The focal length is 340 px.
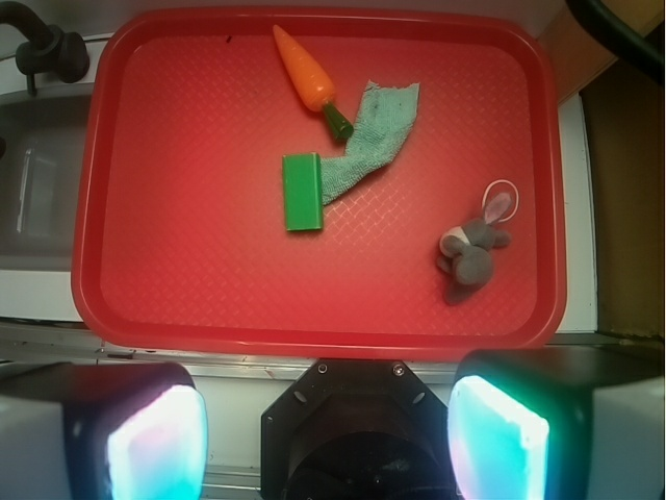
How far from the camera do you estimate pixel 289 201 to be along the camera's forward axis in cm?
29.6

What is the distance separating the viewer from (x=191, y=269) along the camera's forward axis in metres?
0.304

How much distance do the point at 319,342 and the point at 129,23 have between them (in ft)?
1.145

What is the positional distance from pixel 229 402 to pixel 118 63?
1.102ft

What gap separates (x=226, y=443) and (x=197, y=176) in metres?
0.241

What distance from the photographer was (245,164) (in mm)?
310

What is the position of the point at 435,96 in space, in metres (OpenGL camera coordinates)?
(0.110, 0.146, -0.310)

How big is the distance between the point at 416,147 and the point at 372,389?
0.211 meters

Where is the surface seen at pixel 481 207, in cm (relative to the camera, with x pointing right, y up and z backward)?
(14.7, 4.2, -30.3)

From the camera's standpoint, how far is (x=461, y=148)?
0.307 m

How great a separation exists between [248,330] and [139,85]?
0.834 ft

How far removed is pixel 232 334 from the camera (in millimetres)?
290

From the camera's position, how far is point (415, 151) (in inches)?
12.09

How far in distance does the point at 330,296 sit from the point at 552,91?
0.910ft

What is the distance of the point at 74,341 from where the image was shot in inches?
12.47

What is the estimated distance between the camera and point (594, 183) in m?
0.309

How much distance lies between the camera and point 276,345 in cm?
28.3

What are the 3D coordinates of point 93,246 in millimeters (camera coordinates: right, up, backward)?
(-201, 8, -301)
